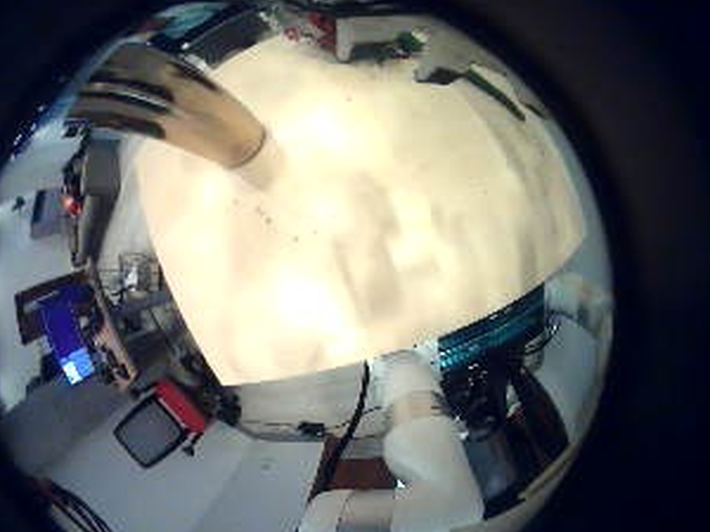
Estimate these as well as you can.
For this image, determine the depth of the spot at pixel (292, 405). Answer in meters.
1.01 m
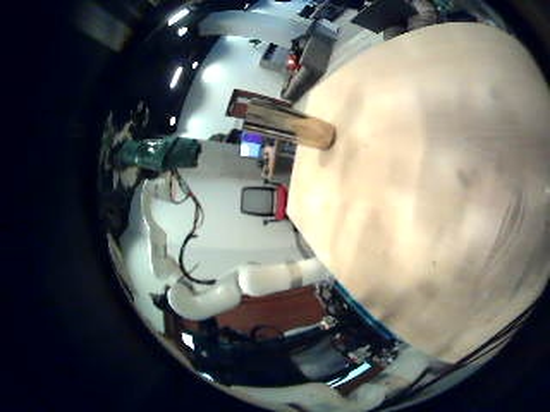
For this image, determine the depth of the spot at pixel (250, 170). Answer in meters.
2.15 m
